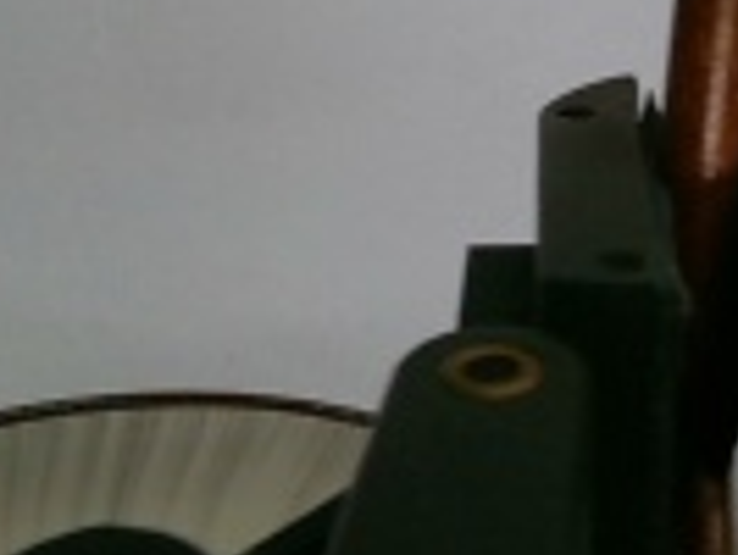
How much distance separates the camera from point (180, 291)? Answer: 17.3 centimeters
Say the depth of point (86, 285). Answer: 16.9 centimeters
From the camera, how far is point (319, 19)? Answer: 19.3 centimeters
